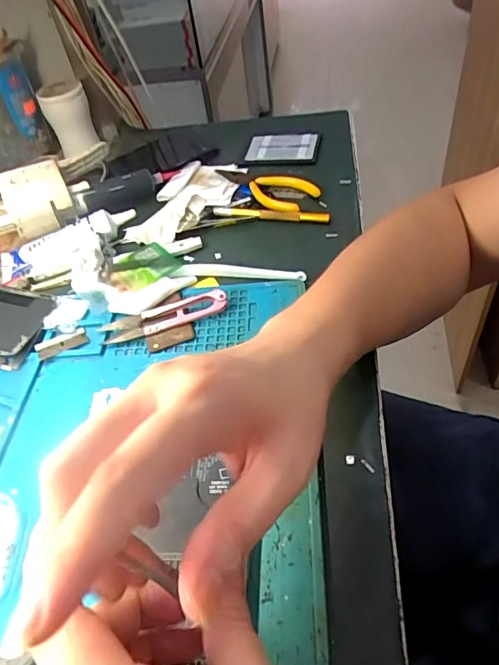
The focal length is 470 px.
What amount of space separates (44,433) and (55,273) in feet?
0.58

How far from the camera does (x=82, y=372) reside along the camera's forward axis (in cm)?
36.2

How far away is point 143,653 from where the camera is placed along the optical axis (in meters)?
0.19

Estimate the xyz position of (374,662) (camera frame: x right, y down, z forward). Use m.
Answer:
(0.058, 0.153, 0.219)

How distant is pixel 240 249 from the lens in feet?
1.45

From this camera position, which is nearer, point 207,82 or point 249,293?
point 249,293

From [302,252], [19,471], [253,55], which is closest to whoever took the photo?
[19,471]

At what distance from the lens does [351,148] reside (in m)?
0.51

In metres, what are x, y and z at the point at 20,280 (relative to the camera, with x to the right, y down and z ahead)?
(-0.208, -0.047, 0.431)

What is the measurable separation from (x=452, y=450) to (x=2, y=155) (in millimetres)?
627

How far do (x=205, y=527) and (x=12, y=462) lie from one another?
0.655ft

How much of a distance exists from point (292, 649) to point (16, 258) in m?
0.40

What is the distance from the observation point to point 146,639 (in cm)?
19.2

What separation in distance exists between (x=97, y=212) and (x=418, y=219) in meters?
0.29

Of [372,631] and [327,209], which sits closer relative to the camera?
[372,631]

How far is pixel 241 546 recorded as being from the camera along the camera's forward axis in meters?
0.17

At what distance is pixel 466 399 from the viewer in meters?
1.15

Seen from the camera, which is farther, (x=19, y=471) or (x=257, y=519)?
(x=19, y=471)

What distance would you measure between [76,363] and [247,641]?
251 millimetres

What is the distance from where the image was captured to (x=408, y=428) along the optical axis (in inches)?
21.65

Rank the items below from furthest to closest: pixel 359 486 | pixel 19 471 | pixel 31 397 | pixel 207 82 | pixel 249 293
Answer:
1. pixel 207 82
2. pixel 249 293
3. pixel 31 397
4. pixel 19 471
5. pixel 359 486

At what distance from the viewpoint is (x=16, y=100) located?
55.7cm

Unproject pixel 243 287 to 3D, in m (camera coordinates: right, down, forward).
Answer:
(-0.005, -0.037, 0.394)
